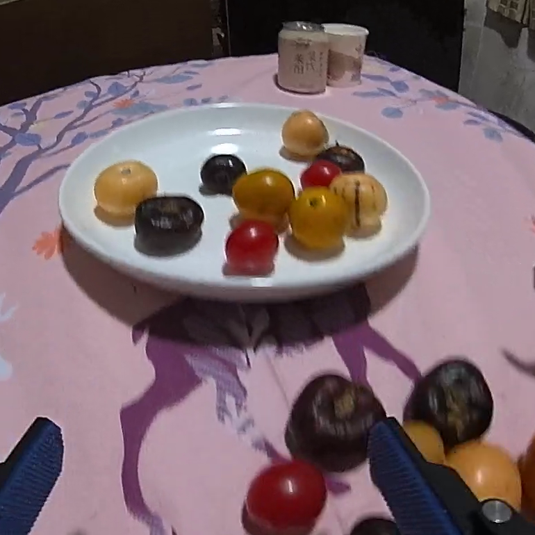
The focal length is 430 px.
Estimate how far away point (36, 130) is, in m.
0.45
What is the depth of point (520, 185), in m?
0.33
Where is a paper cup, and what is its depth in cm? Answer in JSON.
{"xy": [346, 39], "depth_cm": 46.0}
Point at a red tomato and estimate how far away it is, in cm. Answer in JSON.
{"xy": [253, 242], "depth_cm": 22.8}
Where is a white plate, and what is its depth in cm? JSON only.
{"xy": [172, 142], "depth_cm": 35.7}
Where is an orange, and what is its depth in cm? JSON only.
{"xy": [485, 465], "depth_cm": 13.4}
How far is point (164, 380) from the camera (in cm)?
20.8
